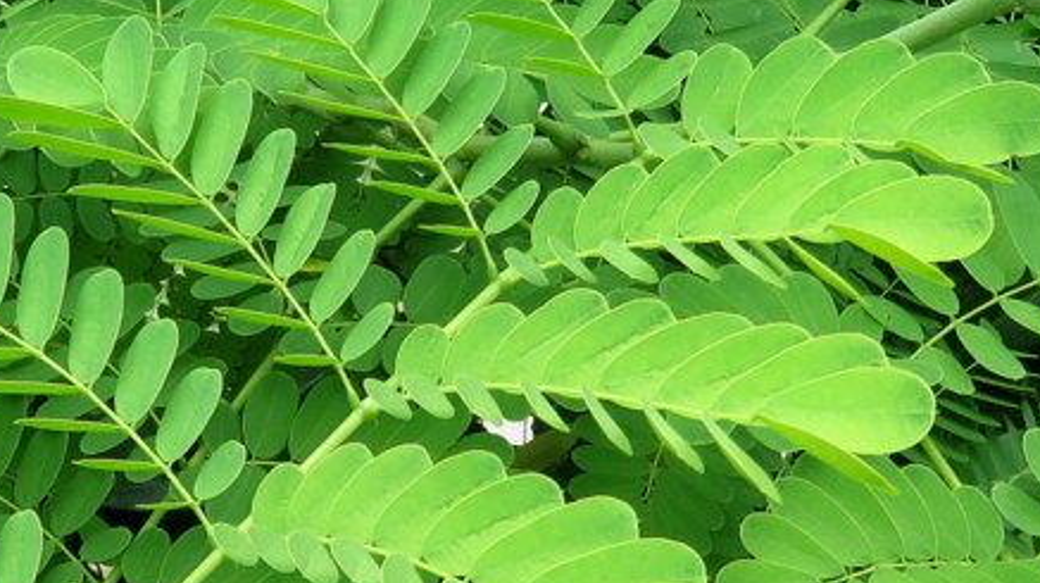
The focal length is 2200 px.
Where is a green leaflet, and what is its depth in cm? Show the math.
Location: (674, 372)
Opposite edges: (408, 343), (931, 400)
Size in pixels = √((931 - 408)² + (400 - 343)²) = 526 px
Real size ≈ 7.7 cm
Distance = focal length × real size / size in pixels = 2200 × 7.7 / 526 = 32.2 cm
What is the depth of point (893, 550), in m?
0.386
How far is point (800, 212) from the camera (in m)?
0.335
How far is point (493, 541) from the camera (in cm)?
31.2
